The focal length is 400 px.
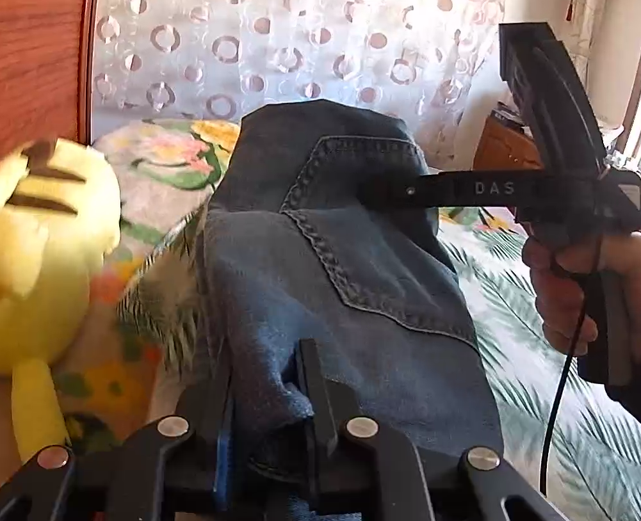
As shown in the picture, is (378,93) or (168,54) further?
(378,93)

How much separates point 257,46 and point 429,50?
0.916 m

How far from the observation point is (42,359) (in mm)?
355

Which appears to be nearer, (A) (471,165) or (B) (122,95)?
(B) (122,95)

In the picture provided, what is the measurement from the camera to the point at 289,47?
70.31 inches

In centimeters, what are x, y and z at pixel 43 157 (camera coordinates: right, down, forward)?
(-36.8, -14.0, 42.5)

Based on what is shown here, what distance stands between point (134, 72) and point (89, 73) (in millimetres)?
913

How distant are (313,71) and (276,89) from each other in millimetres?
215

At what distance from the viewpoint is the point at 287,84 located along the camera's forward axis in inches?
74.69

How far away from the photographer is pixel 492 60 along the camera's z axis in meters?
1.943

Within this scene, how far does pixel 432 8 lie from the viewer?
1.738 meters

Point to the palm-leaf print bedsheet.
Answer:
(599, 441)

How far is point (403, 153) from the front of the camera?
0.193 metres

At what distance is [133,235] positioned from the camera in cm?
64.5

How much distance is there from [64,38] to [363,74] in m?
1.547

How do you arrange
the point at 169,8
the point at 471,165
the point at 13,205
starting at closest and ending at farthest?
the point at 13,205
the point at 169,8
the point at 471,165

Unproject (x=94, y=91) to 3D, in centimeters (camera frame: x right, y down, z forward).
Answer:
(-115.5, -89.2, 169.1)

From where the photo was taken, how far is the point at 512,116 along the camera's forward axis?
198.2 centimetres
